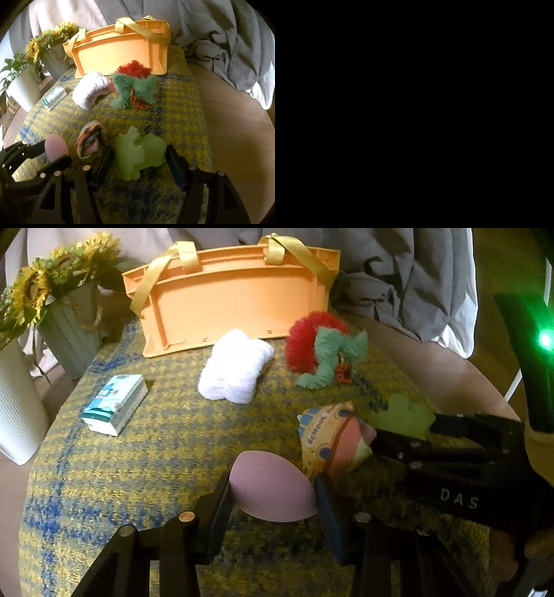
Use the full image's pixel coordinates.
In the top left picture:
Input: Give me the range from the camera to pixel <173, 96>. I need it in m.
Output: About 0.193 m
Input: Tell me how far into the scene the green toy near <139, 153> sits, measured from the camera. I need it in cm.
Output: About 9.4 cm
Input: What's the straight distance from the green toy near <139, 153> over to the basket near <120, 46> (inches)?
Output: About 9.2 in
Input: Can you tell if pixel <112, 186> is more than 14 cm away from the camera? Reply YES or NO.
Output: NO
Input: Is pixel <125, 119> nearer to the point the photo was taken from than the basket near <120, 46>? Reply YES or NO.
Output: YES
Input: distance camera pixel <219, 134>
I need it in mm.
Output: About 137 mm
